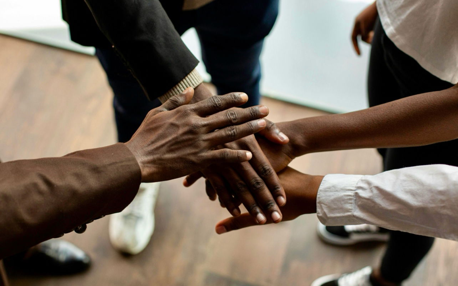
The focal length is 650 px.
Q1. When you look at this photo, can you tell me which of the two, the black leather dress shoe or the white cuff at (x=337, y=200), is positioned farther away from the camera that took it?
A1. The black leather dress shoe

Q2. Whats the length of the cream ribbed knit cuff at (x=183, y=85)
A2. 9 cm

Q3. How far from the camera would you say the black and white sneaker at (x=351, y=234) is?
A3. 161 cm

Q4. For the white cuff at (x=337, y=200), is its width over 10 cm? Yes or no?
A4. No

